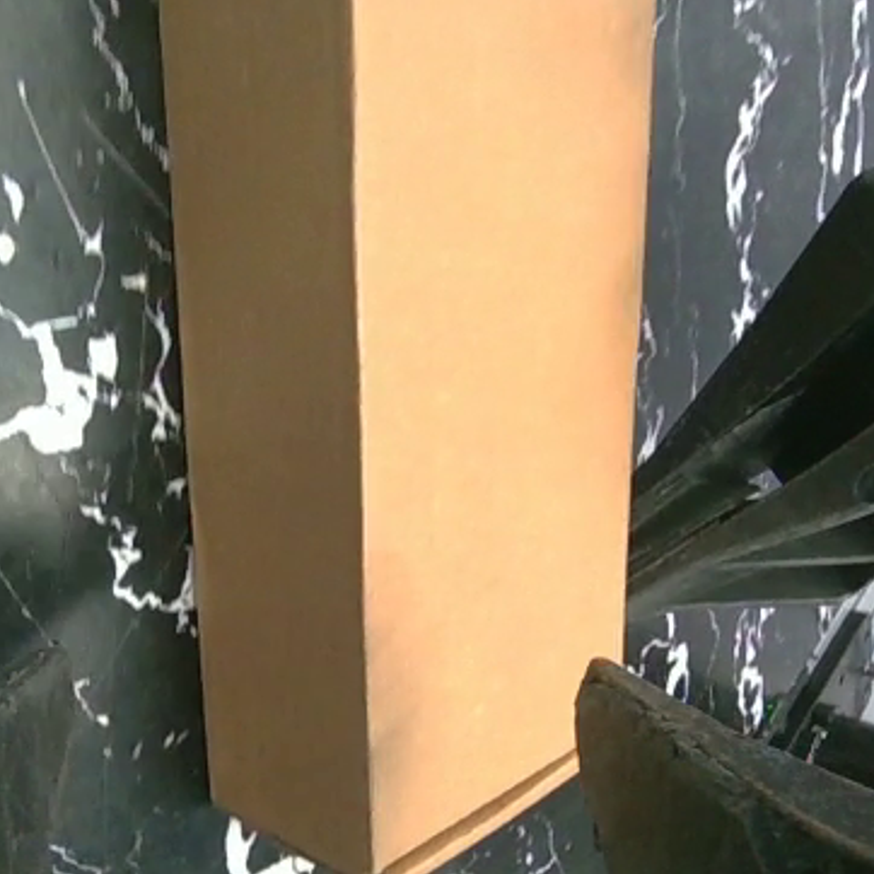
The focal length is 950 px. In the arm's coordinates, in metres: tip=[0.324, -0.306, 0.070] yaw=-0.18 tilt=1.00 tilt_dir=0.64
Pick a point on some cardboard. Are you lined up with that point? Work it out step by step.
Cardboard: pixel (409, 150)
Spot straight below the gripper: (121, 613)
Offset right in the image ~ 0.020 m
Offset up in the image ~ 0.081 m
Image right, in the arm's axes = (cos(yaw), sin(yaw)) = (cos(-0.18), sin(-0.18)) = (0.984, -0.179)
Image up, in the arm's axes = (-sin(yaw), cos(yaw)) = (0.179, 0.984)
Move = offset right * image right + offset up * image up = 0.020 * (0.984, -0.179) + 0.081 * (0.179, 0.984) = (0.034, 0.076) m
Target = tip + move = (0.324, -0.306) + (0.034, 0.076) = (0.358, -0.230) m
Distance to move = sqrt(0.034**2 + 0.076**2) = 0.083 m
Lined up (within 0.02 m)? 0.083 >= 0.02, so no
